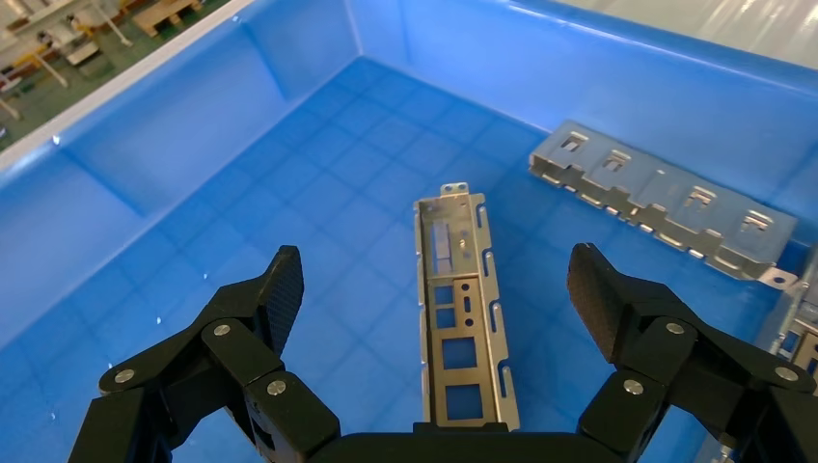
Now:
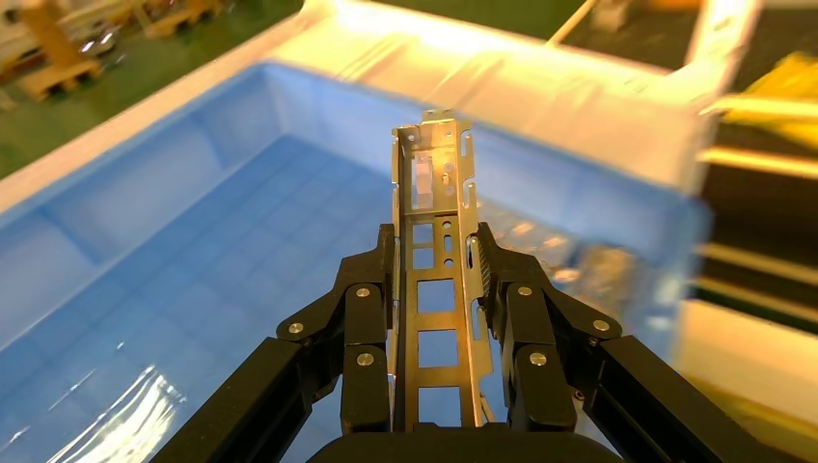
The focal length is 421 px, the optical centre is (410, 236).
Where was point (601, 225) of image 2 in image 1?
out of view
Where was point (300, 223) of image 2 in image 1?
[374, 174]
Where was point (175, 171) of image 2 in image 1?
[225, 104]
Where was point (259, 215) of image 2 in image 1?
[324, 162]
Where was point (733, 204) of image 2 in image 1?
out of view
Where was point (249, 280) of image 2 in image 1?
[307, 247]
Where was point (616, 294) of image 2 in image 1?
out of view
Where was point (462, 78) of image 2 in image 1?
out of view
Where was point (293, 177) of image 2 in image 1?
[368, 114]
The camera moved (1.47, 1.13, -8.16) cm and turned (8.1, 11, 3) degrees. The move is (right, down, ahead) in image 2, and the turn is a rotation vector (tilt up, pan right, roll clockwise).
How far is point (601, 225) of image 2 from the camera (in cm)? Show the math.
Same point in image 1: out of view, so can't triangulate
Depth by eye ~ 27.9 cm
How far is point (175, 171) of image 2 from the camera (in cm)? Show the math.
Same point in image 1: (225, 104)
Lens distortion: small
Without the rotation = (225, 104) rotated by (-8.1, -11, -3) degrees = (121, 169)
Parallax in x = 121 - 175 = -54 px
Pixels from centre = 121 - 410 = -289 px
Depth = (focal length * move right - pixels from centre * move ahead) / parallax = (421 * 1.47 - (-289) * (-8.16)) / (-54) = (618.87 - 2358.24) / (-54) = -1739.37 / (-54) = 32.2 cm
